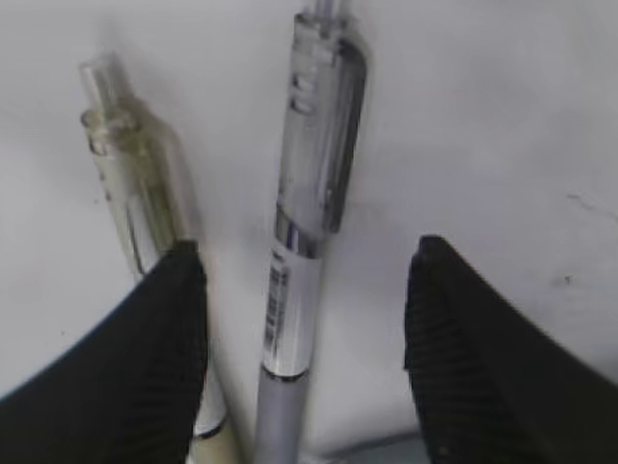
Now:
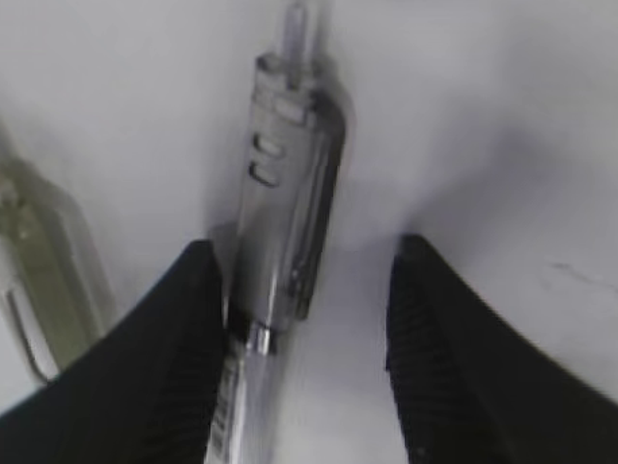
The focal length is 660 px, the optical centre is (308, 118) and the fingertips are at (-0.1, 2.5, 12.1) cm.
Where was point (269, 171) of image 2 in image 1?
[306, 104]
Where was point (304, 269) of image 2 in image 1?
[336, 190]
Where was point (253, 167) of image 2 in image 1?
[294, 102]
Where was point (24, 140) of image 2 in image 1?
[140, 81]
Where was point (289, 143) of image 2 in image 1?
[322, 81]
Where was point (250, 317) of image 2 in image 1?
[294, 227]
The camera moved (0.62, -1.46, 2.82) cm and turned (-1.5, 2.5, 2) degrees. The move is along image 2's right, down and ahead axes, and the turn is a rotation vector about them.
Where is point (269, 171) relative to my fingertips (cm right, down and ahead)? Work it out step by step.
In image 1: (306, 104)
Lens distortion: small
Corrected for the turn = (306, 104) rotated by (1.5, -2.5, -2) degrees = (276, 87)
Shift in y = 87 - 171 = -84 px
Pixels from centre = 87 - 118 = -31 px
Depth = (focal length * move down - pixels from centre * move ahead) / shift = (660 * (-1.46) - (-31) * 2.82) / (-84) = (-963.6 - (-87.42)) / (-84) = -876.18 / (-84) = 10.4 cm
Right of the camera = (x - centre x) * depth / focal length = (269 - 308) * 10.4 / 660 = -0.6 cm
Down from the camera = (y - centre y) * depth / focal length = (171 - 118) * 10.4 / 660 = 0.8 cm
Offset = (right, down, depth) - fingertips = (-0.6, 0.8, 10.4) - (-0.1, 2.5, 12.1) = (-0.5, -1.7, -1.7) cm
If I closed now, would that point be between the fingertips? no
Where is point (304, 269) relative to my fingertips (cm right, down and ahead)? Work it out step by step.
In image 1: (336, 190)
Lens distortion: small
Corrected for the turn = (336, 190) rotated by (1.5, -2.5, -2) degrees = (309, 172)
Shift in y = 172 - 269 = -97 px
Pixels from centre = 172 - 118 = 54 px
Depth = (focal length * move down - pixels from centre * move ahead) / shift = (660 * (-1.46) - 54 * 2.82) / (-97) = (-963.6 - 152.28) / (-97) = -1115.88 / (-97) = 11.5 cm
Right of the camera = (x - centre x) * depth / focal length = (304 - 308) * 11.5 / 660 = -0.1 cm
Down from the camera = (y - centre y) * depth / focal length = (269 - 118) * 11.5 / 660 = 2.6 cm
Offset = (right, down, depth) - fingertips = (-0.1, 2.6, 11.5) - (-0.1, 2.5, 12.1) = (0.0, 0.1, -0.6) cm
If I closed now, would that point be between the fingertips? yes
